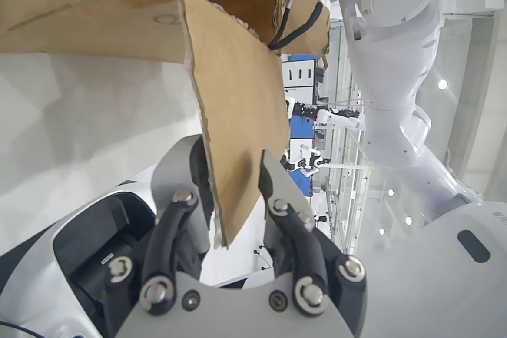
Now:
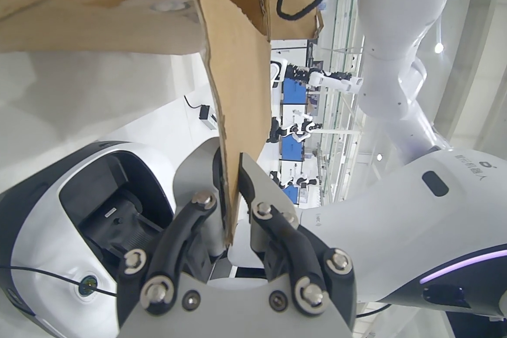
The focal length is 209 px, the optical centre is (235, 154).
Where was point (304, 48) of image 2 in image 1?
[310, 86]
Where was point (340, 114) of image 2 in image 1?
[348, 149]
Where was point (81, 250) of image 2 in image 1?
[71, 306]
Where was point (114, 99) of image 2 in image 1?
[117, 153]
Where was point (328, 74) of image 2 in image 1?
[336, 112]
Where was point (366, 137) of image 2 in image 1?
[376, 172]
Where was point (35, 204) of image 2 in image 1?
[27, 251]
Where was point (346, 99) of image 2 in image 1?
[353, 134]
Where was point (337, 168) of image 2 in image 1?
[347, 203]
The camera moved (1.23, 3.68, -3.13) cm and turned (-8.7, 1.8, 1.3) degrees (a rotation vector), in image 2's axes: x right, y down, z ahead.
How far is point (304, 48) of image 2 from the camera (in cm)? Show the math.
Match in image 1: (310, 86)
Lens distortion: small
Without the rotation = (310, 86) rotated by (8.7, -1.8, -1.3) degrees = (305, 48)
Shift in x = 305 - 304 = 1 px, too small to triangulate
Depth ~ 285.1 cm
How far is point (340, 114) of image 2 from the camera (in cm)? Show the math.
Match in image 1: (348, 149)
Lens distortion: small
Without the rotation = (348, 149) rotated by (8.7, -1.8, -1.3) degrees = (341, 115)
Shift in x = 341 - 340 = 1 px, too small to triangulate
Depth ~ 642.3 cm
